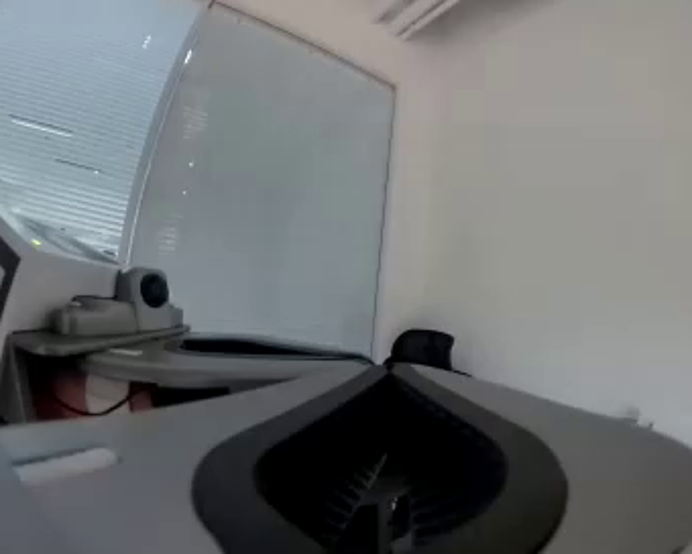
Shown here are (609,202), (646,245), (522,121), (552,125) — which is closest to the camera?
(646,245)

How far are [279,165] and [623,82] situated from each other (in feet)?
5.135

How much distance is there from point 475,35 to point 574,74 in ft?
2.715

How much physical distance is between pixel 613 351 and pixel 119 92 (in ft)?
7.232

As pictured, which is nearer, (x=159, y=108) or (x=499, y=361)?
(x=159, y=108)

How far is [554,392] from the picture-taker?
3.593 ft

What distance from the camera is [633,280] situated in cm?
83.3

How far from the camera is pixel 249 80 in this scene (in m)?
1.249

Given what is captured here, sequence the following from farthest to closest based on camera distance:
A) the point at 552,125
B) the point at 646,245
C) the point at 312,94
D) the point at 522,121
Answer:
the point at 312,94
the point at 522,121
the point at 552,125
the point at 646,245

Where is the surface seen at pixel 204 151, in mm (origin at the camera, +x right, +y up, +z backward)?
(-624, 514, -1210)

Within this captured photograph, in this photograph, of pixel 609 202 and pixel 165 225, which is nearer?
pixel 609 202

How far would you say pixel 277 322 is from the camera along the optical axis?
1431 millimetres

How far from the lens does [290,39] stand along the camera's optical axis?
129.9cm

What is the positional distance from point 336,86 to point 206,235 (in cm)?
101.5

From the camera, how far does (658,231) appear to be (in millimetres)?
746

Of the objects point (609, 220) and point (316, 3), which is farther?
point (316, 3)

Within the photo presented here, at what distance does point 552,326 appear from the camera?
1.120m

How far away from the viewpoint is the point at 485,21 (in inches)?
53.77

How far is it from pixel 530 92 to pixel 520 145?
0.289 meters

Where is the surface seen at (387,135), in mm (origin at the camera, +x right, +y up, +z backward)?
(229, 807, -1621)

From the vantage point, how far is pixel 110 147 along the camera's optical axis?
40.77 inches

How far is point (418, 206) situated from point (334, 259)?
0.620 m

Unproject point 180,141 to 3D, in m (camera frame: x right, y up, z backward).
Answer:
(-0.720, 0.540, -1.158)
